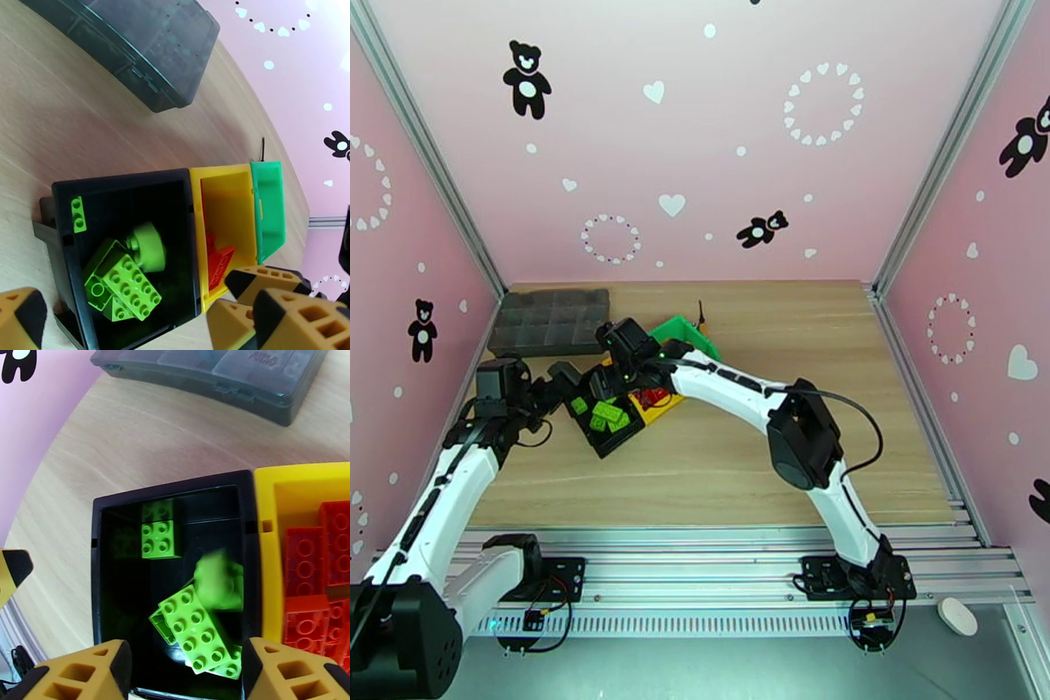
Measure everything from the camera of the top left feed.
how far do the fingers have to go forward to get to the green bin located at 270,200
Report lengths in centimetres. Estimated 26.8 centimetres.
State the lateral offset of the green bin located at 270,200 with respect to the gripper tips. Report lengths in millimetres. Probably 206 millimetres right.
